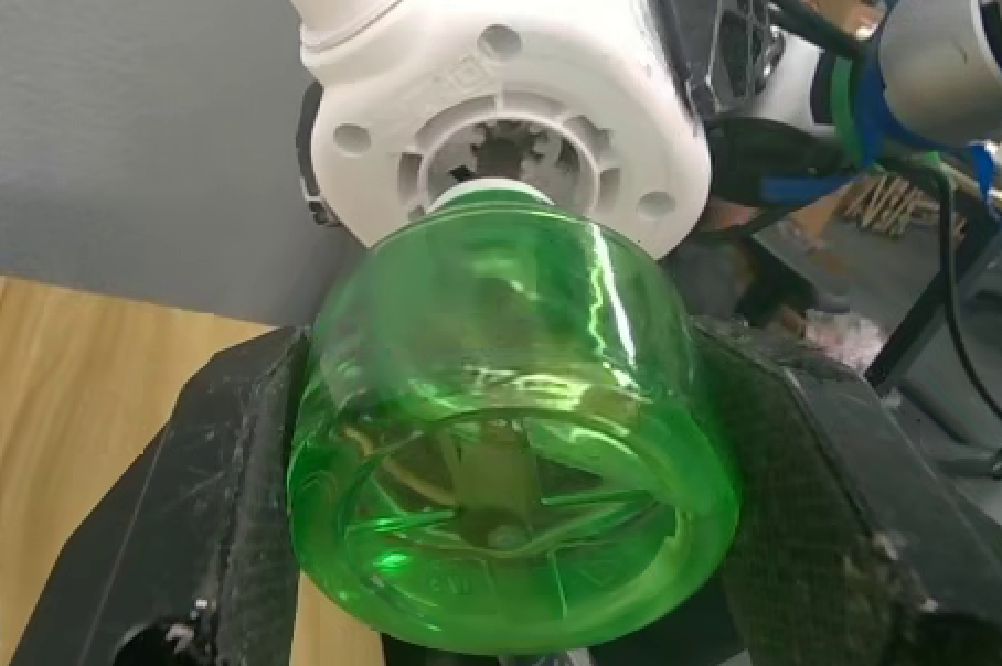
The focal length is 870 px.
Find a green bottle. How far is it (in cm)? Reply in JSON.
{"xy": [510, 477], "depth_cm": 7.9}
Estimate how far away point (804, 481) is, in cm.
6.8
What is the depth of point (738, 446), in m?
0.081
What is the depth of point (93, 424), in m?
0.433
